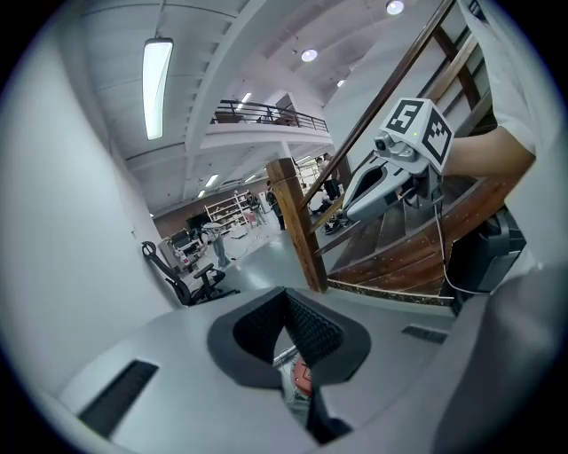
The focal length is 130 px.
**Question:** Does the point at (334, 122) appear deeper in the image than the point at (242, 175)? Return a boolean.
**Answer:** False

**Question:** Does the point at (281, 188) appear deeper in the image than the point at (256, 152)? Return a boolean.
**Answer:** False

**Question:** Does the point at (241, 116) appear deeper in the image than the point at (224, 193)? Return a boolean.
**Answer:** False

**Question:** Let me know the depth of the point at (278, 132). Give it in feet. Round it.
**Answer:** Maybe 11 feet.

**Question:** What's the 3D distance the point at (281, 188) to the point at (242, 175) (feet)? Round it.
**Answer:** 16 feet or so.

**Question:** Give the 3D distance separating the point at (278, 132) and the point at (256, 152). Give it in feet. Round it.
**Answer:** Around 3 feet, point to point.

